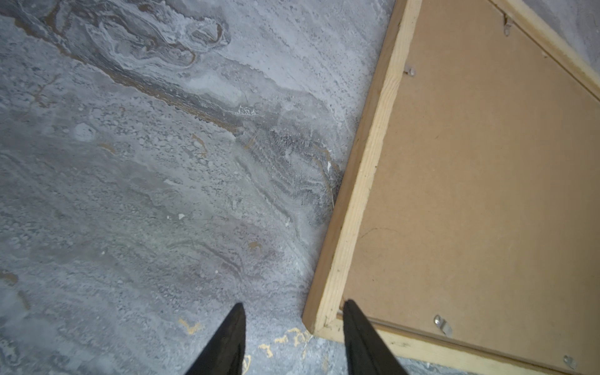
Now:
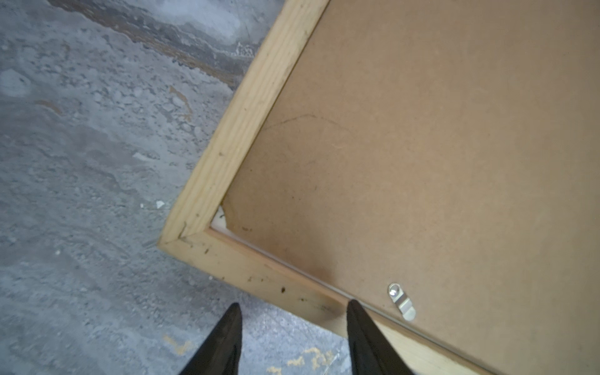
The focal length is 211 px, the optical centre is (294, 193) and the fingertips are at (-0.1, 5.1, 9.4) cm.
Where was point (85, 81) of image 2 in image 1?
[133, 130]
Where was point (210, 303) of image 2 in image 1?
[216, 292]
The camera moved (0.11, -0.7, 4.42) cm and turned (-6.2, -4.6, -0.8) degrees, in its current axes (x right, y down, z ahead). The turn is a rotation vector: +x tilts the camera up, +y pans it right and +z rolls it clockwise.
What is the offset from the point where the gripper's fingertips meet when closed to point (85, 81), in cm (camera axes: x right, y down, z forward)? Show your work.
In image 1: (133, 130)
Lens distortion: small
With the camera's turn undone = (133, 130) rotated by (6.2, 4.6, 0.8) degrees = (154, 106)
Disparity in x = 154 − 85 = 69 px
Pixels from centre = 154 − 294 = -140 px
Depth = (focal length × move right − pixels from centre × move ahead) ÷ disparity = (211 × 0.11 − (-140) × 4.42) ÷ 69 = (23.21 − (-618.8)) ÷ 69 = 642.01 ÷ 69 = 9.3 cm
Right of the camera ≈ -9.2 cm
Down from the camera ≈ -4.7 cm
From the fingertips = (right, down, depth) − fingertips = (-9.2, -4.7, 9.3) − (-0.1, 5.1, 9.4) = (-9.1, -9.8, -0.1) cm
Between the fingers? no
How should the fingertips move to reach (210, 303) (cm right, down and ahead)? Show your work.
In image 1: (216, 292)
Lens distortion: small
With the camera's turn undone = (216, 292) rotated by (6.2, 4.6, 0.8) degrees = (236, 262)
Disparity in y = 262 − 303 = -41 px
Pixels from centre = 262 − 193 = 69 px
Depth = (focal length × move down − pixels from centre × move ahead) ÷ disparity = (211 × (-0.7) − 69 × 4.42) ÷ (-41) = (-147.7 − 304.98) ÷ (-41) = -452.68 ÷ (-41) = 11.0 cm
Right of the camera ≈ -4.4 cm
Down from the camera ≈ 5.4 cm
From the fingertips = (right, down, depth) − fingertips = (-4.4, 5.4, 11.0) − (-0.1, 5.1, 9.4) = (-4.3, 0.3, 1.6) cm
Between the fingers? maybe
